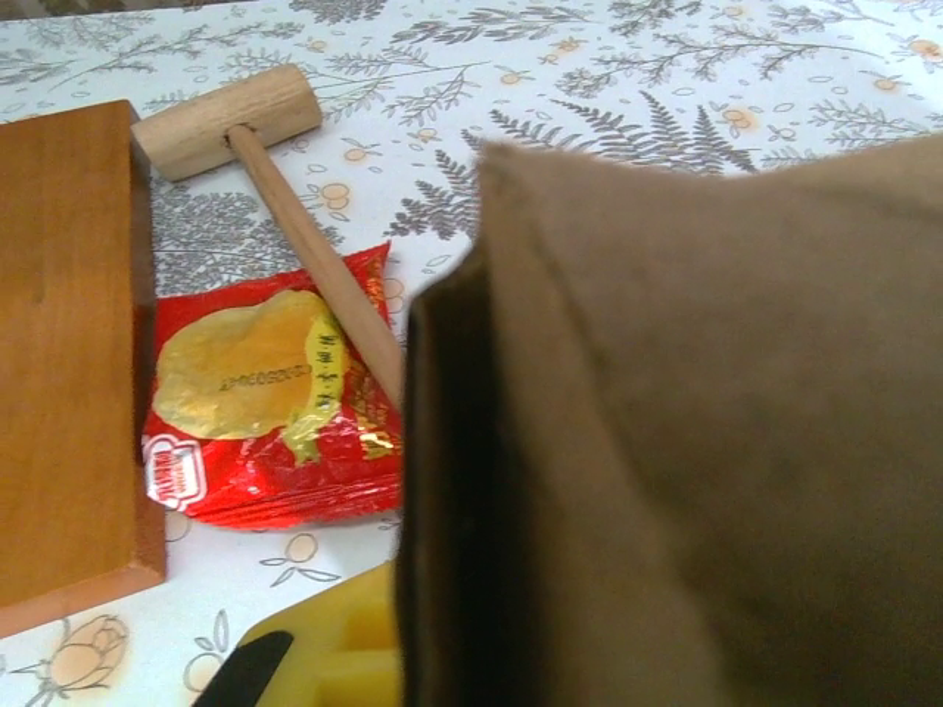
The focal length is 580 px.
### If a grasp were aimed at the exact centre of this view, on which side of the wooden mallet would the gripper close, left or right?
right

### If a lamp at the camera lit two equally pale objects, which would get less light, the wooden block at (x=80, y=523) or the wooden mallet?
the wooden mallet

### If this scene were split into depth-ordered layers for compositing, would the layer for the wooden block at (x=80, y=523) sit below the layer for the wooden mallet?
no

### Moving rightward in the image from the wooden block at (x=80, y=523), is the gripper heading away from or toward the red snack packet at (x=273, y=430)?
toward

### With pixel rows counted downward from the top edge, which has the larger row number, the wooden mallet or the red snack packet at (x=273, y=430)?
the red snack packet

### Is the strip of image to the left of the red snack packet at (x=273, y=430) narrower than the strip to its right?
yes

